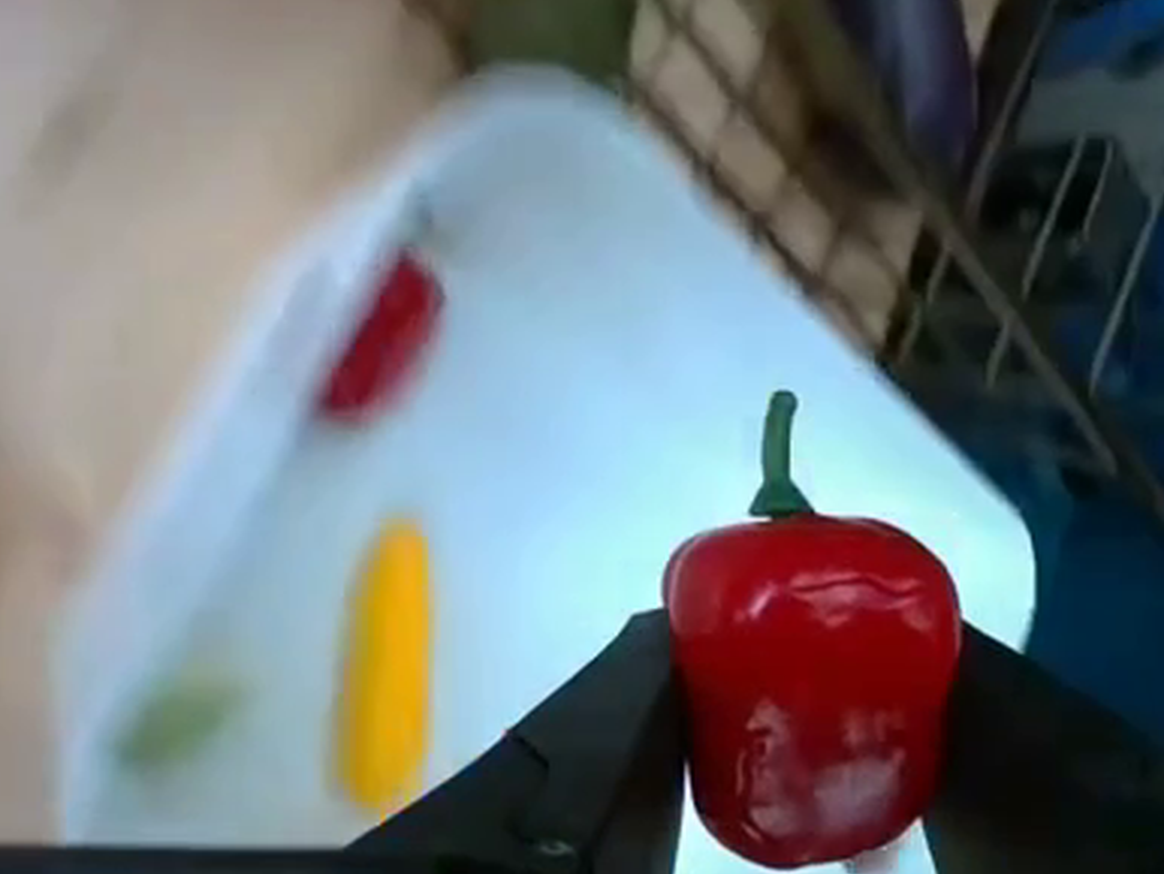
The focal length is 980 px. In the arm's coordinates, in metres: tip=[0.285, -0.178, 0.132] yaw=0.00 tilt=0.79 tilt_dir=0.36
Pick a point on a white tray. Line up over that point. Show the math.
White tray: pixel (607, 326)
Spot straight below the gripper: (302, 533)
Gap right in the picture ≈ 0.077 m
Gap up in the picture ≈ 0.046 m
Picture right, in the arm's axes = (cos(yaw), sin(yaw)) = (cos(0.00), sin(0.00)) = (1.000, 0.000)
Picture up, in the arm's axes = (-sin(yaw), cos(yaw)) = (0.000, 1.000)
Move = gap right * picture right + gap up * picture up = 0.077 * (1.000, 0.000) + 0.046 * (0.000, 1.000) = (0.077, 0.046) m
Goal = tip + move = (0.285, -0.178) + (0.077, 0.046) = (0.362, -0.132) m
Length of the move = sqrt(0.077^2 + 0.046^2) = 0.090 m
Lined up before the move (within 0.02 m)? 0.090 >= 0.02, so no
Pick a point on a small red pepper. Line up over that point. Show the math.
Small red pepper: pixel (818, 685)
Spot straight below the gripper: (302, 533)
Gap right in the picture ≈ -0.015 m (measured in the arm's xy plane; from this camera angle, the point appears right of the landing spot)
Gap up in the picture ≈ 0.004 m
Picture right, in the arm's axes = (cos(yaw), sin(yaw)) = (cos(0.00), sin(0.00)) = (1.000, 0.000)
Picture up, in the arm's axes = (-sin(yaw), cos(yaw)) = (0.000, 1.000)
Move = gap right * picture right + gap up * picture up = -0.015 * (1.000, 0.000) + 0.004 * (0.000, 1.000) = (-0.015, 0.004) m
Goal = tip + move = (0.285, -0.178) + (-0.015, 0.004) = (0.270, -0.174) m
Length of the move = sqrt((-0.015)^2 + 0.004^2) = 0.016 m
Lined up before the move (within 0.02 m)? 0.016 < 0.02, so yes
